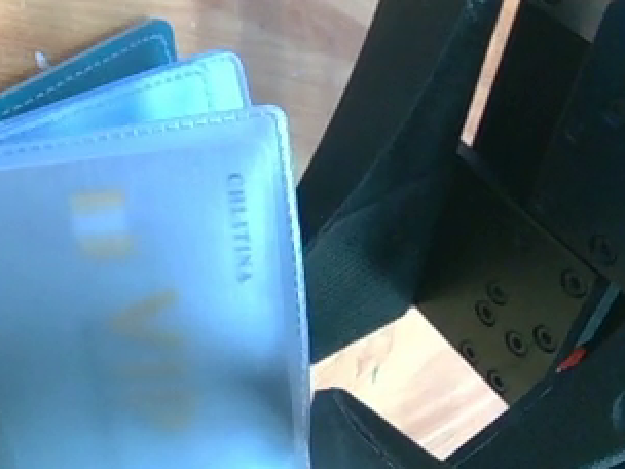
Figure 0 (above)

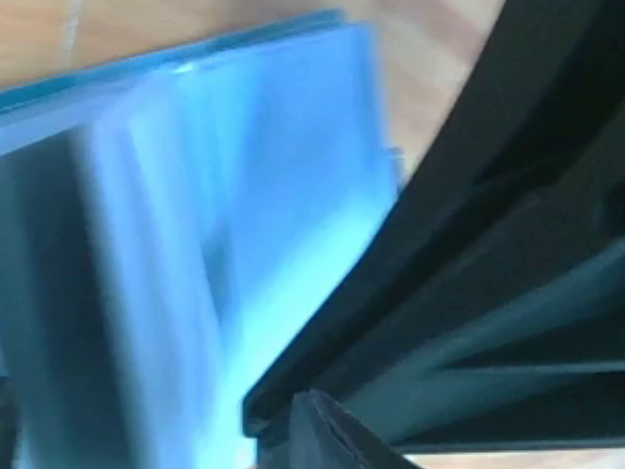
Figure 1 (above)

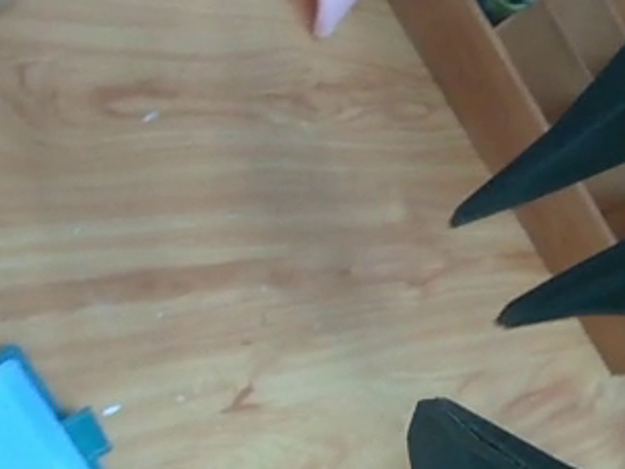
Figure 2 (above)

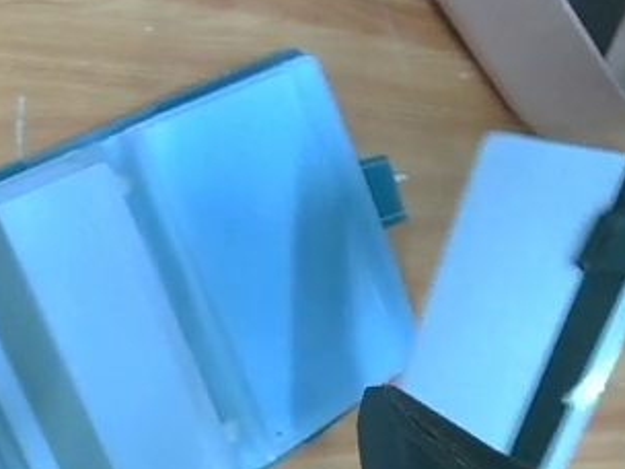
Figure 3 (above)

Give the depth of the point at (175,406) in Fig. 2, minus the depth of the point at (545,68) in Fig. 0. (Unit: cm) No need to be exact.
23 centimeters

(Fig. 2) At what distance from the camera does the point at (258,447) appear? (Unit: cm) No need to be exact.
roughly 43 centimeters

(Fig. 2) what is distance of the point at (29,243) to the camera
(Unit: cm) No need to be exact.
roughly 38 centimeters

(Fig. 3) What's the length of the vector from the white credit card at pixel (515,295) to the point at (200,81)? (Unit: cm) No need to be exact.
roughly 11 centimeters

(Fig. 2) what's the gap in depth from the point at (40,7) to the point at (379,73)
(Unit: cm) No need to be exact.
roughly 17 centimeters

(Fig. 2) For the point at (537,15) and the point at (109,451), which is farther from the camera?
the point at (537,15)

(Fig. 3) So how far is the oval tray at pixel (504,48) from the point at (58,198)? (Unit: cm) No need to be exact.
roughly 18 centimeters

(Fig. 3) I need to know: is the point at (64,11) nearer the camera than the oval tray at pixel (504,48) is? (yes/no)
yes

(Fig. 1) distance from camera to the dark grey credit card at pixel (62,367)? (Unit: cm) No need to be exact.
roughly 15 centimeters

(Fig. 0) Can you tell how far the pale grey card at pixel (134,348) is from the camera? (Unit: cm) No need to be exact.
roughly 14 centimeters

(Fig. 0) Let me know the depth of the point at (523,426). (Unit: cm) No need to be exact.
roughly 16 centimeters

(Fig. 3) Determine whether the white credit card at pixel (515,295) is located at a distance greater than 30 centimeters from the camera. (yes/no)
no

